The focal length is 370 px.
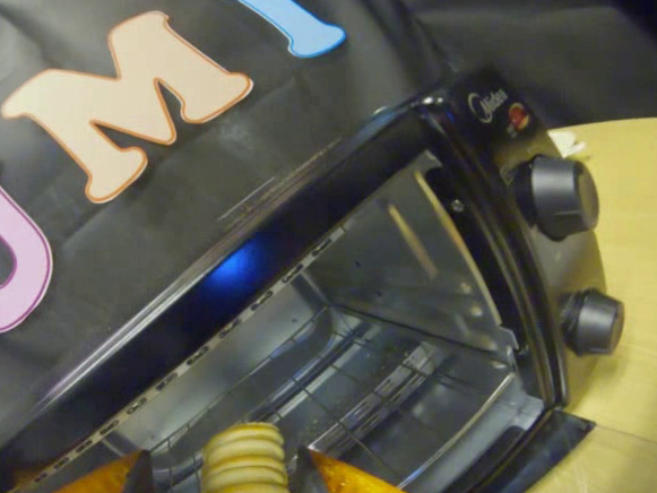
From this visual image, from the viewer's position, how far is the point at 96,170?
479 mm

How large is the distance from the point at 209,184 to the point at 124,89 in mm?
242

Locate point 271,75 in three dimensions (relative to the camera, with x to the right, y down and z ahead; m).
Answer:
(-0.079, -0.372, 0.623)

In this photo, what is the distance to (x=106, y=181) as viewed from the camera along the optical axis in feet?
1.60

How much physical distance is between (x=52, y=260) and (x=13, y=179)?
171 millimetres

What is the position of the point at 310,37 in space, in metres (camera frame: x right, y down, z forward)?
(0.002, -0.507, 0.666)

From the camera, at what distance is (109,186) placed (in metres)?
0.49

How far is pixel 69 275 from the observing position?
45.8cm

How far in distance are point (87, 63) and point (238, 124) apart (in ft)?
0.97

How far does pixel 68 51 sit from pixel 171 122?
26.4cm

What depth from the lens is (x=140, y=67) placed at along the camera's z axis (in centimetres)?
50.7

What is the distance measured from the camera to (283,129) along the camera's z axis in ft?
2.07

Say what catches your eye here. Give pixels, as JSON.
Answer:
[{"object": "wire rack", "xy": [355, 387]}, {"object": "toaster oven", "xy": [355, 318]}, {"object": "light wooden table", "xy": [637, 418]}]

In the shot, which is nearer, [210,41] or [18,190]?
[18,190]

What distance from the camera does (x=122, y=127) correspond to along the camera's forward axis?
1.632 ft

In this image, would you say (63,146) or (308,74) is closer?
(63,146)

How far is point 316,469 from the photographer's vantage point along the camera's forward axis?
11.5 cm

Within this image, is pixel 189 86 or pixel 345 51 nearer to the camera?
pixel 189 86
